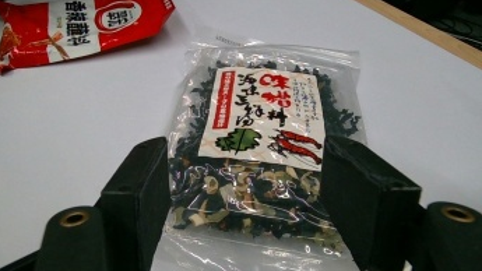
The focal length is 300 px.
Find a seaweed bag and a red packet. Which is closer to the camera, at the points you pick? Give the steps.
Seaweed bag: at (268, 98), depth ≈ 27.6 cm
Red packet: at (55, 31), depth ≈ 37.2 cm
Comparison: 27.6 < 37.2
Closer to the camera: seaweed bag
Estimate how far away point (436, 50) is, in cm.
36.5
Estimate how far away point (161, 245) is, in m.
0.205
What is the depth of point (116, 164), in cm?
25.8
